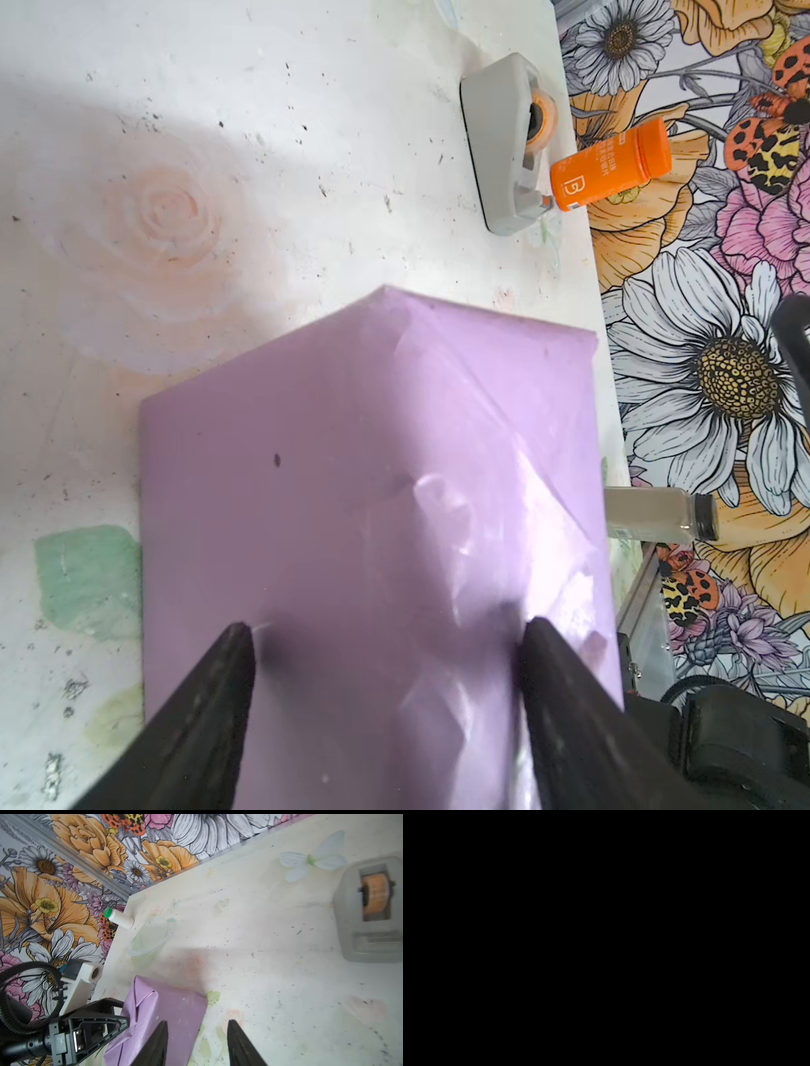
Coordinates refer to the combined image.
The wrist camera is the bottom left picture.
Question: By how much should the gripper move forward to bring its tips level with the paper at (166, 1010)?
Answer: approximately 9.6 centimetres

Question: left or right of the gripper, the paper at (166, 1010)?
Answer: left

